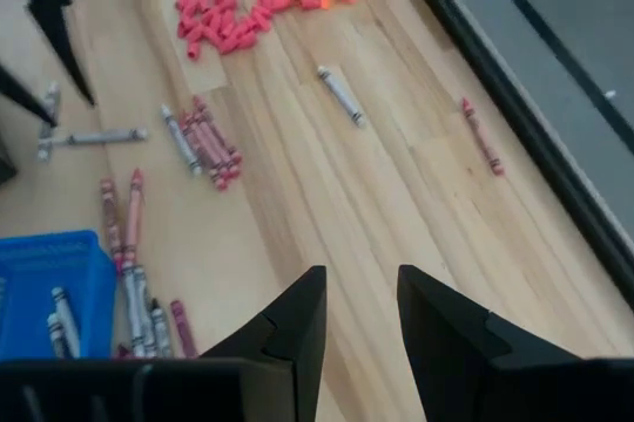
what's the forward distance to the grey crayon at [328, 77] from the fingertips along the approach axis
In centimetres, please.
Counting only the direction the gripper points, the grey crayon at [328, 77] is ahead of the jaw tips by 33.8 centimetres.
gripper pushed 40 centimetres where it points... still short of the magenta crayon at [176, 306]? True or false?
false
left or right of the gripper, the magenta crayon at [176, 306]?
In this image, the magenta crayon at [176, 306] sits on the gripper's left.
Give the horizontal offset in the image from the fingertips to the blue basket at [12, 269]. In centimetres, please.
To be in line with the blue basket at [12, 269], the fingertips should slide 27.4 centimetres to the left.
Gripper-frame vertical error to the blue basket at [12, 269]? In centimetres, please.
The up/down move of the end effector in its own frame that lines it up with the blue basket at [12, 269] is 9.8 centimetres down.
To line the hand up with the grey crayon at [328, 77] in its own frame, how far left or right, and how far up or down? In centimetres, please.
The sideways and vertical offset from the gripper's axis to the grey crayon at [328, 77] is 1.2 centimetres to the left and 4.9 centimetres up.
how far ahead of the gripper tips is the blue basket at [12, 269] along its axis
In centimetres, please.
In the pointing direction, the distance still to close between the jaws and the blue basket at [12, 269] is 18.2 centimetres.
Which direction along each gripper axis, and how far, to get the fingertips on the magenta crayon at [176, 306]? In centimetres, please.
Measured from the fingertips in the tool frame, the magenta crayon at [176, 306] lies 13.8 centimetres to the left, 12.9 centimetres down and 17.5 centimetres forward.
